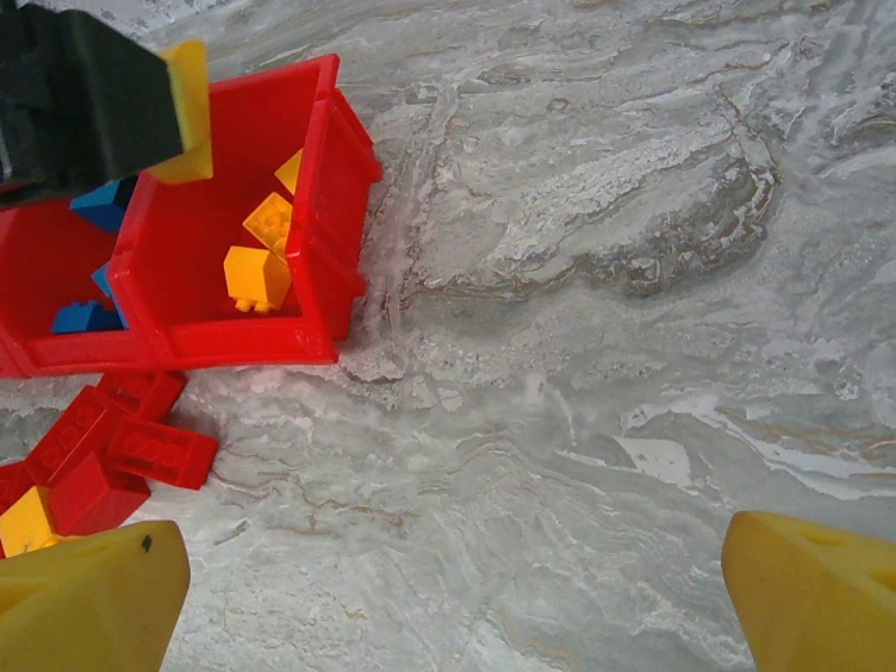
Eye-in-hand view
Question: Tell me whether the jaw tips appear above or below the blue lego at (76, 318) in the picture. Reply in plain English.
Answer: In the picture, the jaw tips are below the blue lego at (76, 318).

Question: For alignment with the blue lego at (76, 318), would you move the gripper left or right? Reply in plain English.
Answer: With the gripper as reference, the blue lego at (76, 318) sits to the left.

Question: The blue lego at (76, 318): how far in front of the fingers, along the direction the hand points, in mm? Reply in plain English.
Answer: Moving straight along its axis, the tool tip reaches the level of the blue lego at (76, 318) after 274 mm.

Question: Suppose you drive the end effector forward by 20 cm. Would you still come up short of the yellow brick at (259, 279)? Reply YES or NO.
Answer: YES

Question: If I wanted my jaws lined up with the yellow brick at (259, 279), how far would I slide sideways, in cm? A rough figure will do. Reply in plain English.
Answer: The lateral move that lines the hand up with the yellow brick at (259, 279) is 12 cm left.

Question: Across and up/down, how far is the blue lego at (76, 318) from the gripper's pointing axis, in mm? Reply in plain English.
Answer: The sideways and vertical offset from the gripper's axis to the blue lego at (76, 318) is 258 mm left and 76 mm down.

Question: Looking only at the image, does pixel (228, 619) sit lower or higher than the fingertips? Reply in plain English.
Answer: Pixel (228, 619) is lower in the image.

